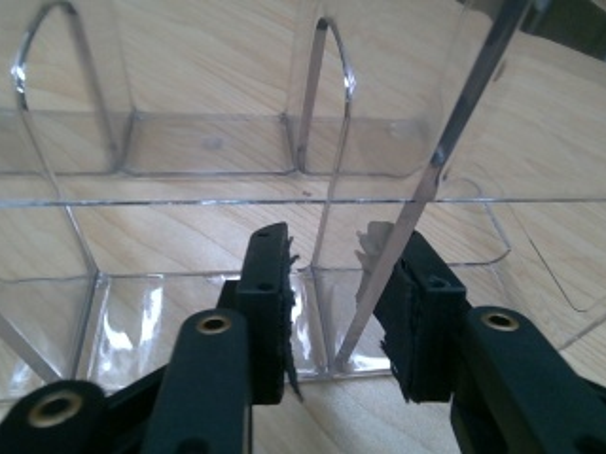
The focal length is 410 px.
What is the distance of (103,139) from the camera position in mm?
195

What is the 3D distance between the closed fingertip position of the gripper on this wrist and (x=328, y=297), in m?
0.026

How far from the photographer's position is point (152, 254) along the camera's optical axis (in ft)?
0.511

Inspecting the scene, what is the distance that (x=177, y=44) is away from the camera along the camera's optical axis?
0.266m

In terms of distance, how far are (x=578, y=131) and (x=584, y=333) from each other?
0.490 ft

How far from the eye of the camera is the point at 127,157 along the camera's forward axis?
18.9cm

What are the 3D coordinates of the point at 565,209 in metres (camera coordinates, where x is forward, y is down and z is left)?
(0.204, -0.009, -0.130)

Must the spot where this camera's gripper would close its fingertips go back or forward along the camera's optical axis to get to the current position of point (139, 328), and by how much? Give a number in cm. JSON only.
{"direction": "forward", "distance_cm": 2.4}

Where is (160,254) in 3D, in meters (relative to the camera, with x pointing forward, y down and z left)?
(0.156, 0.010, 0.054)

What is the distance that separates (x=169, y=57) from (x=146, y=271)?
16.1cm

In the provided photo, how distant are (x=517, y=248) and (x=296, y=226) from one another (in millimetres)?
98

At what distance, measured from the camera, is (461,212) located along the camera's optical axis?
19.3 centimetres

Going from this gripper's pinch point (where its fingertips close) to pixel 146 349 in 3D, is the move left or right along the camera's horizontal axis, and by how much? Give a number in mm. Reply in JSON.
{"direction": "left", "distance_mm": 58}

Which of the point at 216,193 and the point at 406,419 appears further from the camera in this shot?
the point at 216,193

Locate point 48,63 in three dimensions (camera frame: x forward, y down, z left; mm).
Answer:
(232, -94, 146)

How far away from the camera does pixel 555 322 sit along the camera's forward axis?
158 millimetres

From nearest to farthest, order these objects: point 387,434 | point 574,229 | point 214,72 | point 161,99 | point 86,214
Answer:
1. point 387,434
2. point 86,214
3. point 574,229
4. point 161,99
5. point 214,72

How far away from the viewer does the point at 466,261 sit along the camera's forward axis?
0.173 m

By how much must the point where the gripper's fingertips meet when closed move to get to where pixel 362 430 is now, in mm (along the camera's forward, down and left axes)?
(11, 55, -10)

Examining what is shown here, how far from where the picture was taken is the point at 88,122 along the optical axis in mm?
202

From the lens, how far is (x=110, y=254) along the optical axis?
153 mm

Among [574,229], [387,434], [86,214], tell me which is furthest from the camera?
[574,229]

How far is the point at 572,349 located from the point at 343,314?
9.6cm

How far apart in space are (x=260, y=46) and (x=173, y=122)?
10.2 cm

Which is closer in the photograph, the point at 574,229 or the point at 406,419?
the point at 406,419

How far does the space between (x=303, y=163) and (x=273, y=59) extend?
104 mm

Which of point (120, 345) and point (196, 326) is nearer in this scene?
point (196, 326)
